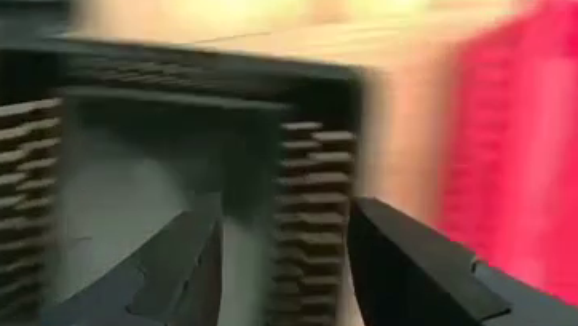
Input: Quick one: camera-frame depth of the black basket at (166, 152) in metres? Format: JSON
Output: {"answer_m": 0.193}
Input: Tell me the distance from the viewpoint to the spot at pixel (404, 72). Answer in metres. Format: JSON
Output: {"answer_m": 0.223}
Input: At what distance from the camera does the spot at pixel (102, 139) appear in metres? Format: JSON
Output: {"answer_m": 0.182}
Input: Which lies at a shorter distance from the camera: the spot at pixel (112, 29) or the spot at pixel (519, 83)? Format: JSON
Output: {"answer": "spot at pixel (519, 83)"}
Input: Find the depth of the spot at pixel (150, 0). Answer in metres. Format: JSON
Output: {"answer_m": 0.229}
